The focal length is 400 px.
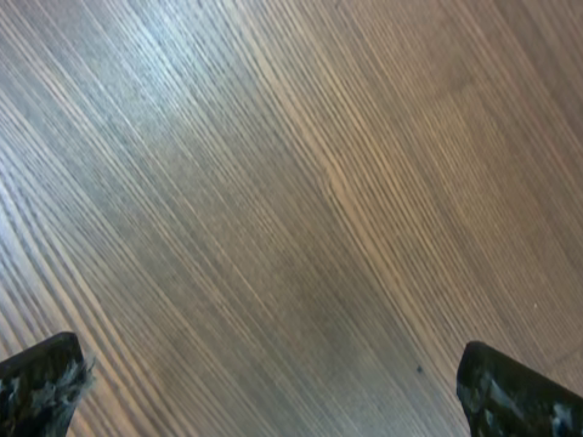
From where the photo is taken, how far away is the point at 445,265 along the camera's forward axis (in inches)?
8.42

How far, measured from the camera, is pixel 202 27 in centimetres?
18.8

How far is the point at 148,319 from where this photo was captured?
7.49 inches

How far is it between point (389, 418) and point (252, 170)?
0.496 feet

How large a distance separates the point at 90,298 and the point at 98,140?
7.6 cm

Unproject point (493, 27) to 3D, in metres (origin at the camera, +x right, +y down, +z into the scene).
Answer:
(0.107, -0.102, 0.212)

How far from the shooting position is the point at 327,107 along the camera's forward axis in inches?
7.86

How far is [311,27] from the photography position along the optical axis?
0.196 m

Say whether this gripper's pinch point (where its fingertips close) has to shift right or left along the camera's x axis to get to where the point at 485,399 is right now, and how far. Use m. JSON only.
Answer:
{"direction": "right", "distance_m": 0.047}

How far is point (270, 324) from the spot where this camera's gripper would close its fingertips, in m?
0.107

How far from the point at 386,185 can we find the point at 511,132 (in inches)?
3.01

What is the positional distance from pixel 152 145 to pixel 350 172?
0.324 feet

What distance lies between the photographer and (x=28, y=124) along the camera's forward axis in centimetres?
17.7

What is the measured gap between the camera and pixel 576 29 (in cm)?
22.0

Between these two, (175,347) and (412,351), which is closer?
(175,347)

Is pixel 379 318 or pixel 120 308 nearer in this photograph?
pixel 120 308

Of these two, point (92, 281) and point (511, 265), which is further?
point (511, 265)

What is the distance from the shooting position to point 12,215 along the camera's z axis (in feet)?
0.584

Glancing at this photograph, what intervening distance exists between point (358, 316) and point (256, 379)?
62 mm

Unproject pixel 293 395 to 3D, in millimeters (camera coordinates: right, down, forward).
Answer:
(1, 92, 204)

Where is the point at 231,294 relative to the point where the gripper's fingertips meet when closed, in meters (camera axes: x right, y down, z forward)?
(-0.026, 0.004, 0.101)

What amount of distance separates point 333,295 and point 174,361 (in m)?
0.087

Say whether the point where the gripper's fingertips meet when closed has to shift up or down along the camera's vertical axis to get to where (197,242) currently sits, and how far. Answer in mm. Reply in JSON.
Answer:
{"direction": "up", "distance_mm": 22}

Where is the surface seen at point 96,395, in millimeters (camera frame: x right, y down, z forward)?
(-96, 87, 188)

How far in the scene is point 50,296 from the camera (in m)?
0.183
